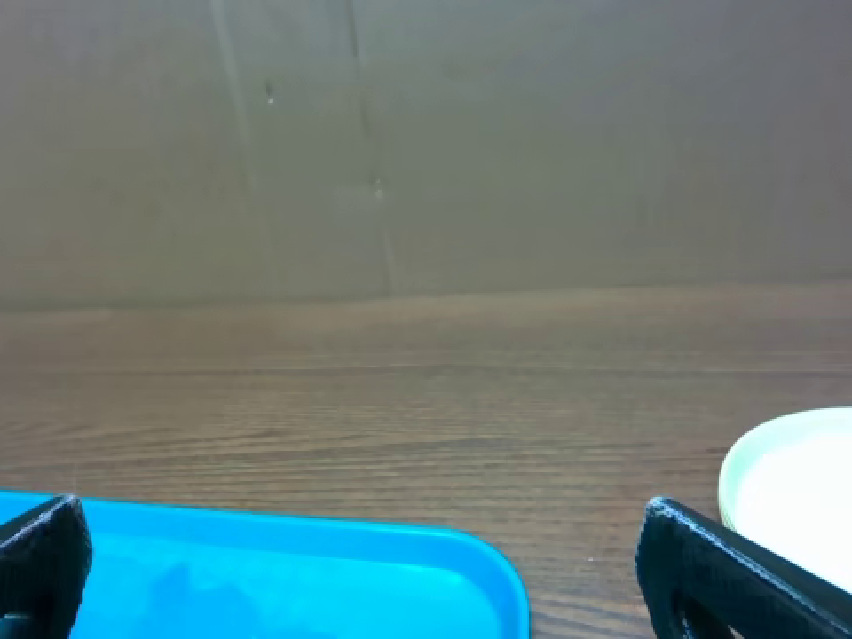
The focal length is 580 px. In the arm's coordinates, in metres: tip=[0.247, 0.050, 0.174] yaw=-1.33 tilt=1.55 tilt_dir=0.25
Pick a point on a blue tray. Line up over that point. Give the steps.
Blue tray: at (206, 574)
Where the gripper would land: below the image
Error right in the image ≈ -0.120 m
Error up in the image ≈ 0.161 m
Image right, in the arm's axes = (cos(yaw), sin(yaw)) = (cos(-1.33), sin(-1.33)) = (0.238, -0.971)
Image up, in the arm's axes = (-sin(yaw), cos(yaw)) = (0.971, 0.238)
Move = error right × image right + error up × image up = -0.120 × (0.238, -0.971) + 0.161 × (0.971, 0.238) = (0.128, 0.155) m
Target = tip + move = (0.247, 0.050) + (0.128, 0.155) = (0.375, 0.205) m
Distance to move = √(0.128² + 0.155²) = 0.201 m
Lined up already (within 0.02 m)? 0.201 ≥ 0.02, so no
